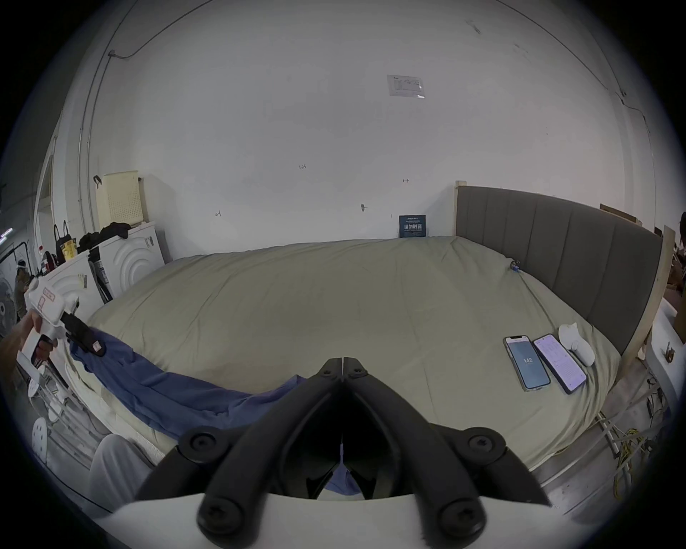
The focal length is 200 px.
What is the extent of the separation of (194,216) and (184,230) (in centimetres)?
16.2

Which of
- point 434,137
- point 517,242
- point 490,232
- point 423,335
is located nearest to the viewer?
point 423,335

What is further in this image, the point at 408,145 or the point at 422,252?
the point at 408,145

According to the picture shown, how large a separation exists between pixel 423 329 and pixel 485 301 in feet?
0.742

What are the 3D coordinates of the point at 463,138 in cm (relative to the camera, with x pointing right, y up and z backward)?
(77.6, 87.8, -96.6)

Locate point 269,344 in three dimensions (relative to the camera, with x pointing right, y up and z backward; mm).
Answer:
(-165, -156, -418)

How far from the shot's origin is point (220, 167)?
108.1 centimetres

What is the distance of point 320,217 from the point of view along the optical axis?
1.222 m

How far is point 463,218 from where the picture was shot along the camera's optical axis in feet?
3.292

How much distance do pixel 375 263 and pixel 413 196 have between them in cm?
65.4

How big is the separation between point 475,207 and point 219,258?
145.3 centimetres

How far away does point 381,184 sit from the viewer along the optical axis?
1.132 meters

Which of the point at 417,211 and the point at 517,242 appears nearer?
the point at 517,242

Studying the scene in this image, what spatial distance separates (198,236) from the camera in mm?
1279

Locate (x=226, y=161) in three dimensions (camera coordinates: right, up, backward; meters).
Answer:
(-0.776, 0.750, -1.065)

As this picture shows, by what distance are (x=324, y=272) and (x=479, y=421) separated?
25.61 inches

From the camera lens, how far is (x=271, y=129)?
991mm

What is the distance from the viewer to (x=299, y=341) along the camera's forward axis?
0.427 metres

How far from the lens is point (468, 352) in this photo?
0.342 m

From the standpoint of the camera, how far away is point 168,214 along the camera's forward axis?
119.7cm

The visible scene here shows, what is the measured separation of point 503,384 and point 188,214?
6.113ft

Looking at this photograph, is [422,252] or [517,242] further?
[422,252]

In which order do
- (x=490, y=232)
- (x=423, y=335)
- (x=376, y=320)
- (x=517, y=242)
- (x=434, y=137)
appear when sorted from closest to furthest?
(x=423, y=335), (x=376, y=320), (x=517, y=242), (x=490, y=232), (x=434, y=137)
